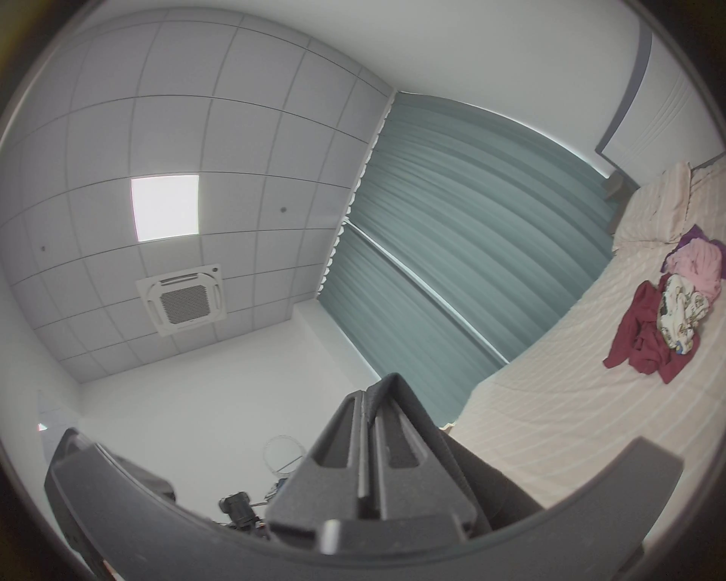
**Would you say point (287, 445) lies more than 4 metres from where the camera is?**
no

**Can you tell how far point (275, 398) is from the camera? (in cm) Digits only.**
230

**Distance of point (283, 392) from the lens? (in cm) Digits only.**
241

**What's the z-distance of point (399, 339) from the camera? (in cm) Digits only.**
245

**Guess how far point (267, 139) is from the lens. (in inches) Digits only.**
54

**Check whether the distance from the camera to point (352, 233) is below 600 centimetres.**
yes

